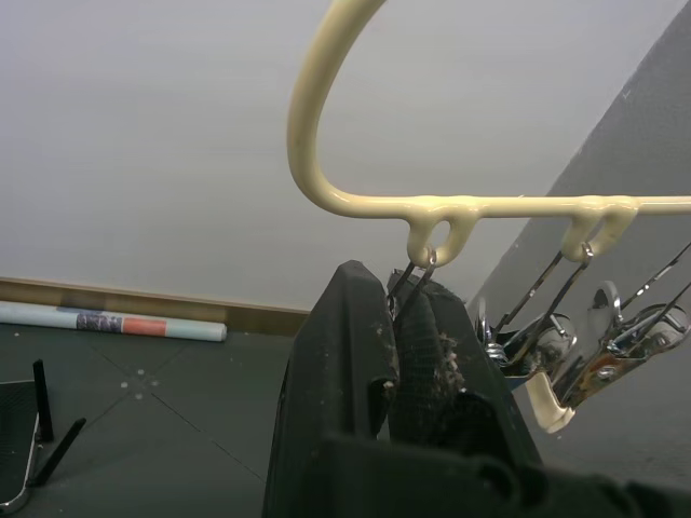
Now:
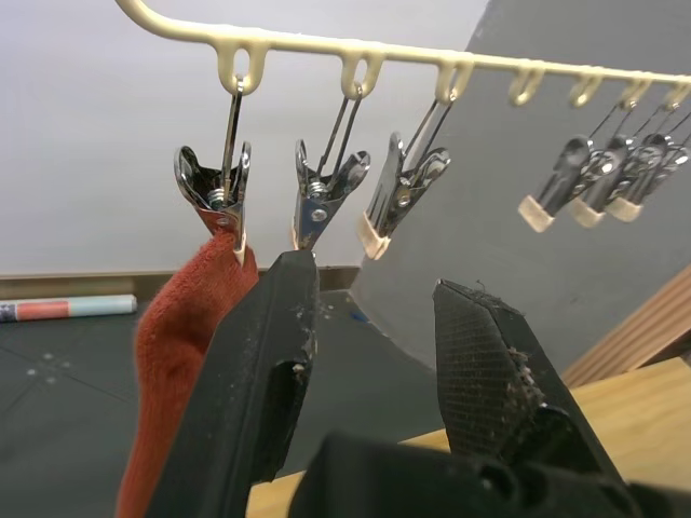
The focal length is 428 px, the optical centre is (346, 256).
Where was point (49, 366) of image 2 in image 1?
[140, 382]
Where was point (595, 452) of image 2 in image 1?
on the gripper
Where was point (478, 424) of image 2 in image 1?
on the gripper
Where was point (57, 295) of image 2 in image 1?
[158, 314]
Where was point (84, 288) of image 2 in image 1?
[183, 311]
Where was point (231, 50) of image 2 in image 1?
moved
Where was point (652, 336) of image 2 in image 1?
out of view
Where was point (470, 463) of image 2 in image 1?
on the gripper
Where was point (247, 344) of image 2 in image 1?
on the gripper
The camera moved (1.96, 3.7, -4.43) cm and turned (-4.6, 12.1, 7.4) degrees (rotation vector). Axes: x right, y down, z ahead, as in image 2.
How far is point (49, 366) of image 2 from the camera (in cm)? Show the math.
Match in image 1: (140, 382)
Lens distortion: small
Corrected for the turn = (140, 382) rotated by (4.6, -12.1, -7.4) degrees = (40, 394)
Shift in y = 394 - 366 = 28 px
Pixels from centre = 394 - 256 = 138 px
Depth = (focal length * move down - pixels from centre * move ahead) / shift = (428 * 3.7 - 138 * (-4.43)) / 28 = (1583.6 - (-611.34)) / 28 = 2194.94 / 28 = 78.4 cm
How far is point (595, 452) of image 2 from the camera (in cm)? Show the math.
Match in image 1: it moves with the camera, so can't triangulate
Estimated depth: about 6.0 cm
